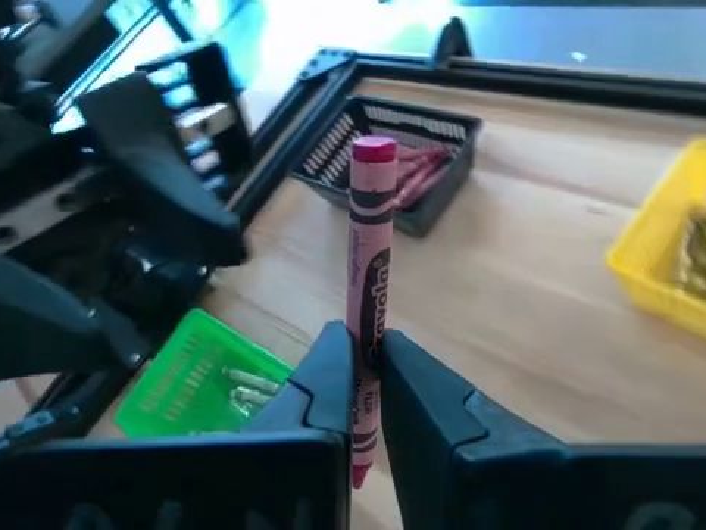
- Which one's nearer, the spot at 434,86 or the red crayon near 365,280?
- The red crayon near 365,280 is closer.
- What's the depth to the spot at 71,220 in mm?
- Maybe 161 millimeters.
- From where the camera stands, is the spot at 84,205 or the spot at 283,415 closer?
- The spot at 283,415 is nearer.
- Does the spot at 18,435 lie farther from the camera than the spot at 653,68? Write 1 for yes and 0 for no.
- 0
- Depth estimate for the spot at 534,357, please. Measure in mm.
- I'd say 344 millimeters.
